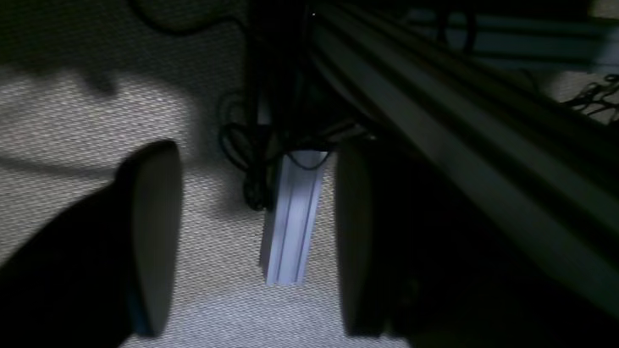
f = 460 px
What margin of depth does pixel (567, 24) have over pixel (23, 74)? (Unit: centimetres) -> Depth difference is 10.4 cm.
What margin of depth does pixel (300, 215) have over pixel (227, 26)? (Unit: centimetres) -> Depth difference is 10.6 cm.
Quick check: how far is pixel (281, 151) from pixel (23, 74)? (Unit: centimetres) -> Looks like 34.3 cm.
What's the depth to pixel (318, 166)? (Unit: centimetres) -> That's 65.2 cm.
